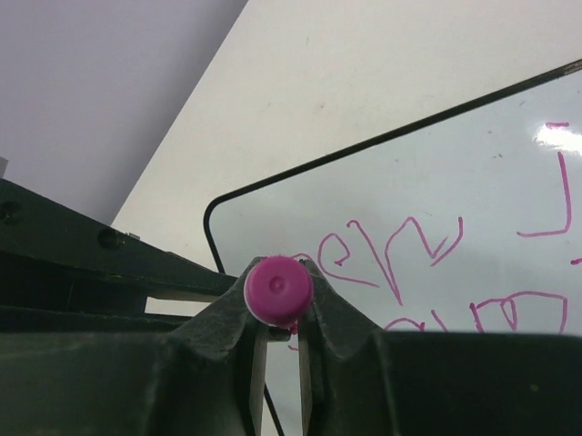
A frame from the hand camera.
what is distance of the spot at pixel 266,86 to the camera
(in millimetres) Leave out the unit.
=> 618
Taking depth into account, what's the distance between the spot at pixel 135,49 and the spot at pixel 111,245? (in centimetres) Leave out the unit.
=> 63.5
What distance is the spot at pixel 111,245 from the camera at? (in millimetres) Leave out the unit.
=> 147
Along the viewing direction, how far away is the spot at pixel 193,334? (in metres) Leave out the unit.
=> 0.078
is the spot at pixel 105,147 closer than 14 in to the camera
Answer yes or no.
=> no
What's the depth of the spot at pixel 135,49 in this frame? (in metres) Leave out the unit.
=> 0.671
